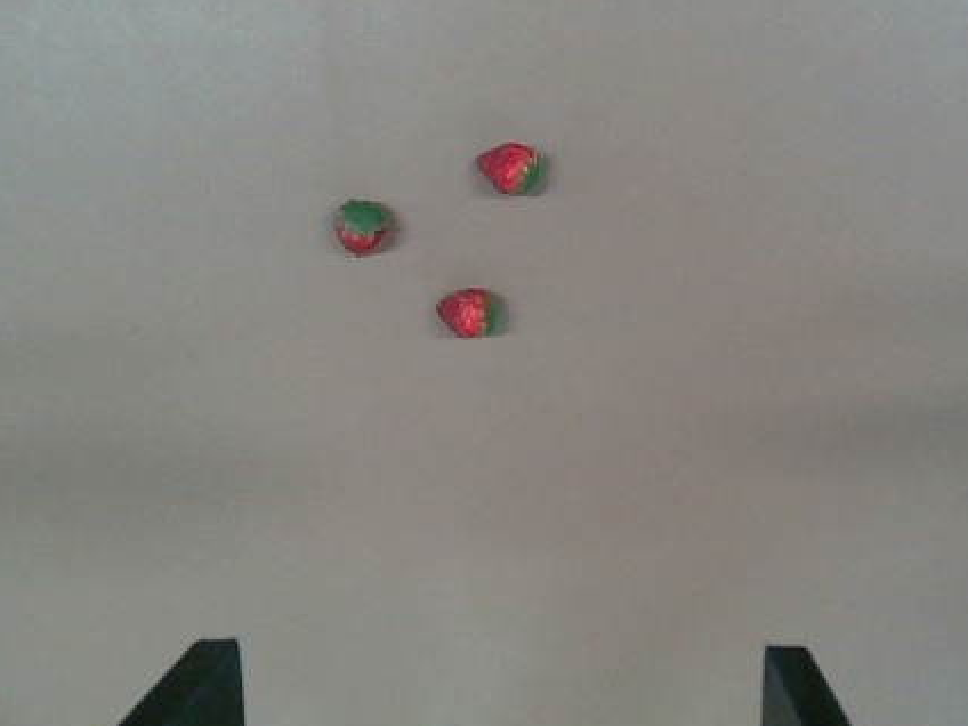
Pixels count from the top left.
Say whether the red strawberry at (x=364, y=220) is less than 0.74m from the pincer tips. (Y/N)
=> Y
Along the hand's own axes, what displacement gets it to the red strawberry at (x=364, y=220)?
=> 0.112m to the left; 0.091m up; 0.396m forward
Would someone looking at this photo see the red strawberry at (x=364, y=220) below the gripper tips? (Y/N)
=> N
